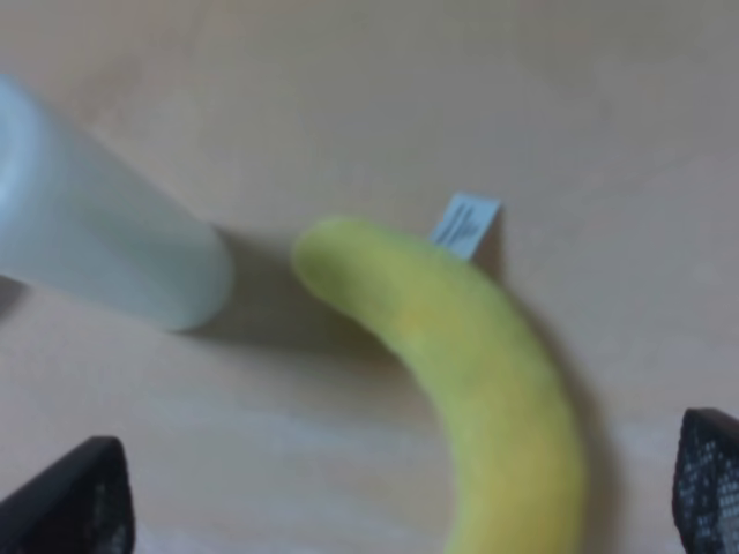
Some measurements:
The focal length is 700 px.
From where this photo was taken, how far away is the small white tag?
About 30.4 centimetres.
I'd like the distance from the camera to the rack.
I don't see the rack anywhere in the frame.
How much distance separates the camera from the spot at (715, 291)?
The depth is 28.8 centimetres.
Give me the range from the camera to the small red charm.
I don't see any small red charm in this image.
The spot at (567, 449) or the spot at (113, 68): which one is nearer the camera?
The closer one is the spot at (567, 449).
